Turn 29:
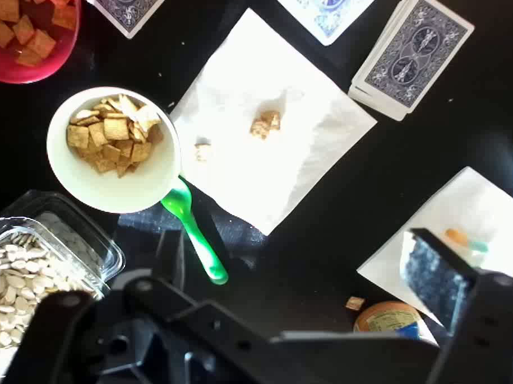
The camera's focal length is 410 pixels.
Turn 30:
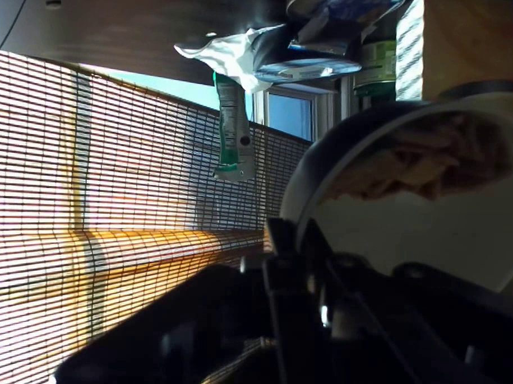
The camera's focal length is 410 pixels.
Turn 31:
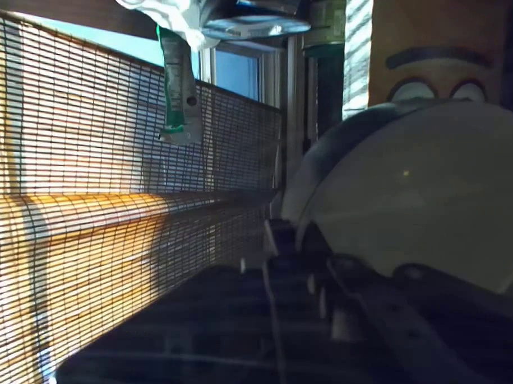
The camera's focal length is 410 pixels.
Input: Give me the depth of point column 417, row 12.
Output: Estimated at 17.7 in.
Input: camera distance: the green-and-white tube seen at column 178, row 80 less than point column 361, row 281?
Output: No.
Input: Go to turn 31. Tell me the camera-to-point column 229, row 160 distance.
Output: 76.0 in, roughly.
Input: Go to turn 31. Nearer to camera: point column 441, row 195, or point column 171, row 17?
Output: Point column 441, row 195 sits closer.
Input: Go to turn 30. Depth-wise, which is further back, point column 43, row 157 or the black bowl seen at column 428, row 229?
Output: Point column 43, row 157 is the farther one.
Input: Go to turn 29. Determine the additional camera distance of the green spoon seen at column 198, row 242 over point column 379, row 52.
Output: About 2.6 in.
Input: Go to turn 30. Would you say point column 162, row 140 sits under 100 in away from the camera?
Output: Yes.
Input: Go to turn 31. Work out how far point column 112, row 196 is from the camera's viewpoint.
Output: Maybe 56.7 in.
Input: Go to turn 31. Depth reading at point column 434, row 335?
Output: It's about 3.6 in away.
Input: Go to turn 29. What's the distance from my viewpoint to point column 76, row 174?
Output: It's 14.3 in away.
